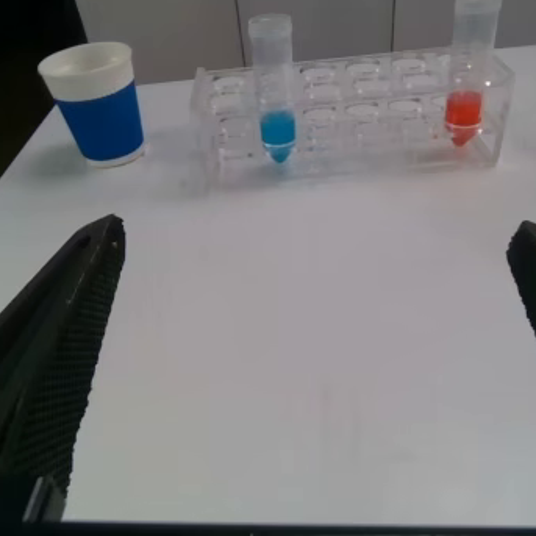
breadth of the blue-and-white paper cup = 6.4cm
the blue-and-white paper cup longest dimension = 10.7cm
depth of the blue-and-white paper cup = 43.7cm
